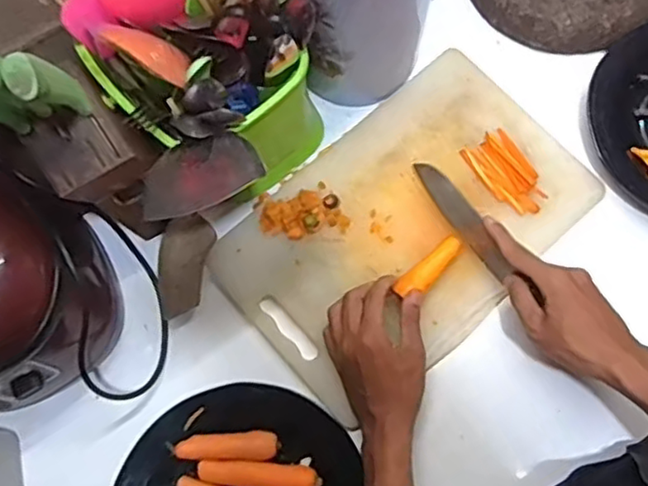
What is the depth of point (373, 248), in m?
0.642
